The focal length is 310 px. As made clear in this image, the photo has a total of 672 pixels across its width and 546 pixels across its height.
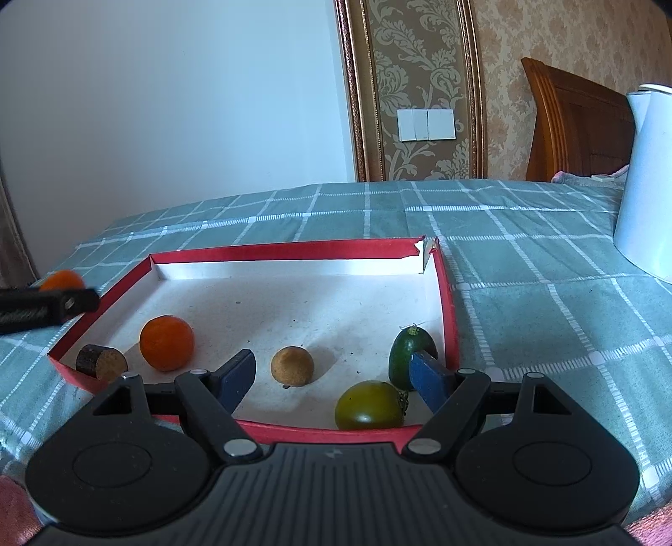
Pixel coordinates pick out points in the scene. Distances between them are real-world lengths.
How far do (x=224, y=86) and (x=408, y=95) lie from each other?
50.5 cm

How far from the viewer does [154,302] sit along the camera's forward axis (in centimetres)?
30.3

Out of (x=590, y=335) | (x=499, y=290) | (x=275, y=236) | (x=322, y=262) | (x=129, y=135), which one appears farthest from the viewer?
(x=129, y=135)

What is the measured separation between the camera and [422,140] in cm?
78.9

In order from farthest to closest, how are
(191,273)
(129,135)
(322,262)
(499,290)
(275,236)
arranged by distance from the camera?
(129,135)
(275,236)
(191,273)
(322,262)
(499,290)

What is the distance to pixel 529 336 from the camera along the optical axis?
203mm

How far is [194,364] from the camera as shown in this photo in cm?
21.9

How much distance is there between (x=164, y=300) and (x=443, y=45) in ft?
2.987

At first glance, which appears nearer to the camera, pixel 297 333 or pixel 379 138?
pixel 297 333

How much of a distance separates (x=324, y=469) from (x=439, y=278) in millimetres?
206

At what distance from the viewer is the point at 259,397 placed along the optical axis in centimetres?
18.9

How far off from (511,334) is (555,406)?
159 mm

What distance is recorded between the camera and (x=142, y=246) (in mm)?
471

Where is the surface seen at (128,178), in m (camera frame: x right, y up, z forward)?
(-0.634, 0.312, 0.785)

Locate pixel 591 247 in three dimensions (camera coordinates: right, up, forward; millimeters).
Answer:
(333, 41, 301)

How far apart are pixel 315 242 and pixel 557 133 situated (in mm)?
973

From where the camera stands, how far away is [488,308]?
238 mm

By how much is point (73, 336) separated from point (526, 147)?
126.3 cm

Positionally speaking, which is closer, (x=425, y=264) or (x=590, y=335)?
(x=590, y=335)

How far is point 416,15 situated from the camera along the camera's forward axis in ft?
1.989

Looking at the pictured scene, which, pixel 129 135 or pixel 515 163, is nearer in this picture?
pixel 129 135

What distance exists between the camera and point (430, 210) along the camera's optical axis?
0.439 m

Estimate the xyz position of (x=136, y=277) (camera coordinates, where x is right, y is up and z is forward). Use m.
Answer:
(-0.227, 0.002, 0.313)
